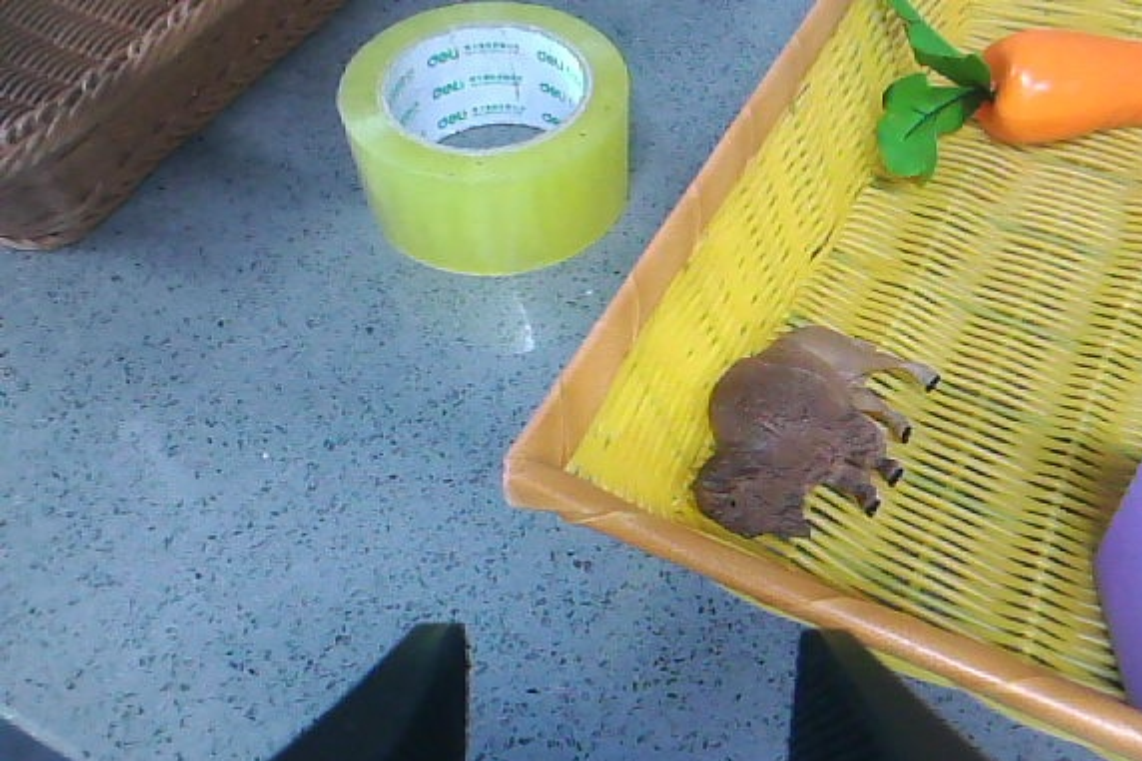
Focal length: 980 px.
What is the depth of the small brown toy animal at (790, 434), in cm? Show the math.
True size: about 6.0 cm
Edge pixels: (710, 406), (902, 473)
Apparent size = sqrt((902 - 710)^2 + (473 - 406)^2) = 203 px
Depth = focal length * true size / apparent size = 980 * 6.0 / 203 = 29.0 cm
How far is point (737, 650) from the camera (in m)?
0.296
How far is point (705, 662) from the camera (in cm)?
29.3
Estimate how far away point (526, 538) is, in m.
0.318
